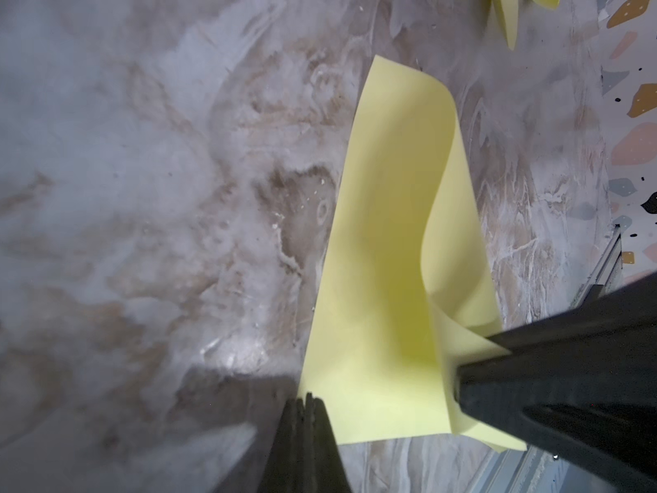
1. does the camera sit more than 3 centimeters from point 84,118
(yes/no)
yes
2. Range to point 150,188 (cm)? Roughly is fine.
7 centimeters
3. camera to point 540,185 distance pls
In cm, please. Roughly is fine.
27 centimeters
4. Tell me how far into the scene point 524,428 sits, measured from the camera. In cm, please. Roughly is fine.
8 centimeters
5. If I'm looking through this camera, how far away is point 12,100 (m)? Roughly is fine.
0.05 meters
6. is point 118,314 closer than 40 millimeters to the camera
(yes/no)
no
